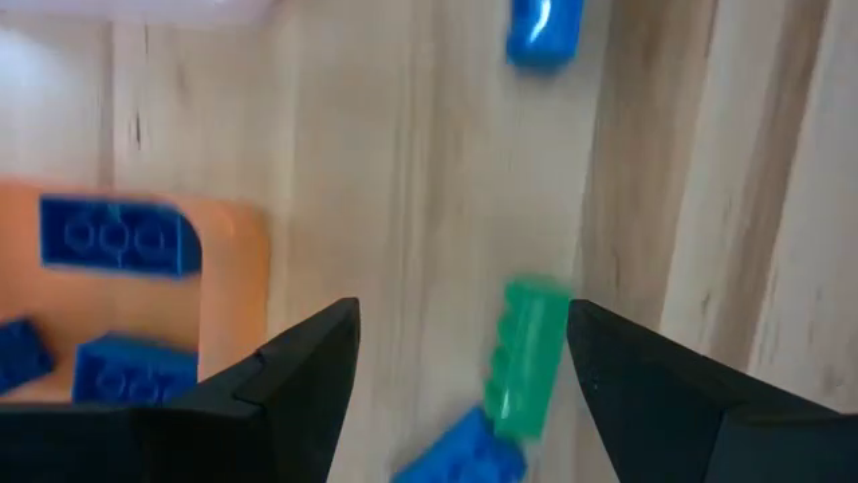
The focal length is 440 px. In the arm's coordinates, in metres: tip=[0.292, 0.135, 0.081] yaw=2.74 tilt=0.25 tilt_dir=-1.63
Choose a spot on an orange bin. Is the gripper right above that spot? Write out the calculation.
Orange bin: pixel (229, 255)
Where the gripper would land: (472, 261)
Gap right in the picture ≈ -0.093 m
Gap up in the picture ≈ 0.009 m
Picture right, in the arm's axes = (cos(yaw), sin(yaw)) = (cos(2.74), sin(2.74)) = (-0.920, 0.391)
Picture up, in the arm's axes = (-sin(yaw), cos(yaw)) = (-0.391, -0.920)
Move = gap right × picture right + gap up × picture up = -0.093 × (-0.920, 0.391) + 0.009 × (-0.391, -0.920) = (0.082, -0.045) m
Target = tip + move = (0.292, 0.135) + (0.082, -0.045) = (0.374, 0.090) m
Length of the move = √(0.082² + (-0.045)²) = 0.094 m
Lined up (within 0.02 m)? 0.094 ≥ 0.02, so no
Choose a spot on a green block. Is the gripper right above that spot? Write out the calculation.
Green block: pixel (526, 354)
Where the gripper would land: (472, 261)
Gap right in the picture ≈ 0.024 m
Gap up in the picture ≈ -0.038 m
Picture right, in the arm's axes = (cos(yaw), sin(yaw)) = (cos(2.74), sin(2.74)) = (-0.920, 0.391)
Picture up, in the arm's axes = (-sin(yaw), cos(yaw)) = (-0.391, -0.920)
Move = gap right × picture right + gap up × picture up = 0.024 × (-0.920, 0.391) + (-0.038) × (-0.391, -0.920) = (-0.007, 0.044) m
Target = tip + move = (0.292, 0.135) + (-0.007, 0.044) = (0.285, 0.179) m
Length of the move = √((-0.007)² + 0.044²) = 0.045 m
Lined up (within 0.02 m)? 0.045 ≥ 0.02, so no
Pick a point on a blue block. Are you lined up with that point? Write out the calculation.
Blue block: pixel (463, 450)
Where the gripper would land: (472, 261)
Gap right in the picture ≈ -0.004 m
Gap up in the picture ≈ -0.088 m
Picture right, in the arm's axes = (cos(yaw), sin(yaw)) = (cos(2.74), sin(2.74)) = (-0.920, 0.391)
Picture up, in the arm's axes = (-sin(yaw), cos(yaw)) = (-0.391, -0.920)
Move = gap right × picture right + gap up × picture up = -0.004 × (-0.920, 0.391) + (-0.088) × (-0.391, -0.920) = (0.038, 0.079) m
Target = tip + move = (0.292, 0.135) + (0.038, 0.079) = (0.330, 0.214) m
Length of the move = √(0.038² + 0.079²) = 0.088 m
Lined up (within 0.02 m)? 0.088 ≥ 0.02, so no
